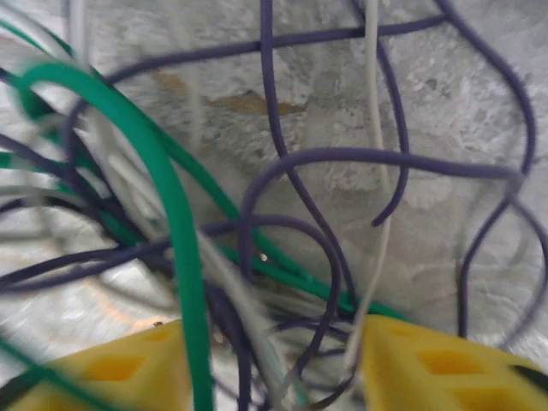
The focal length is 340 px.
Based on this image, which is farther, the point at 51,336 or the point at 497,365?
the point at 51,336

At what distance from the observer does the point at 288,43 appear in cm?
7.1

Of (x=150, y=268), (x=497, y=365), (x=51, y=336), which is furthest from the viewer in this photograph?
(x=51, y=336)

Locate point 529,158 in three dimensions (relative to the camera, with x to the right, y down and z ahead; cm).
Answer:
(5.7, -1.1, 7.5)

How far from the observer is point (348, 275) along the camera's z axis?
90mm

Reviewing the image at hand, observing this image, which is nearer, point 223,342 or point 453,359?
point 453,359

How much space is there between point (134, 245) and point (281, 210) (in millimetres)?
39

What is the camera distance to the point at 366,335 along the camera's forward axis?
86 millimetres

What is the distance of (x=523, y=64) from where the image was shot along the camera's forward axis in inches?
2.66

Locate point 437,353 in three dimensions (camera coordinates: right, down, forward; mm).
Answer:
(35, 32, 71)

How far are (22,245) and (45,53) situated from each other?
0.186 ft

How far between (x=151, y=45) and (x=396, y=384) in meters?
0.089

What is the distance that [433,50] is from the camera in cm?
6.8

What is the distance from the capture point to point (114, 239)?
0.279 feet

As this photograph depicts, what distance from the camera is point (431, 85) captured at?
0.071 metres

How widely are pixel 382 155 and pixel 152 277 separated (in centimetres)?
7.1

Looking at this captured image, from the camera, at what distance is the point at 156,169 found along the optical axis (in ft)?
0.205
